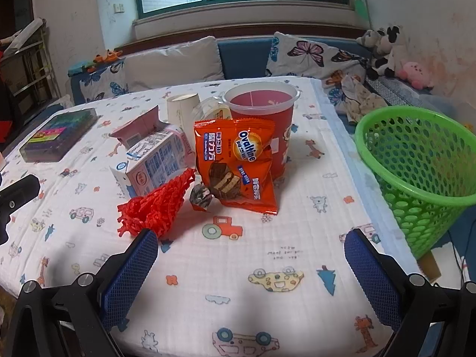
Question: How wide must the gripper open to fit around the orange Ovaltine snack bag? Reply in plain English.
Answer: A gripper closing on the orange Ovaltine snack bag needs an opening of about 7.8 centimeters.

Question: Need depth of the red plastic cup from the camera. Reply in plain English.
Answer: The camera is separated from the red plastic cup by 29.8 centimeters.

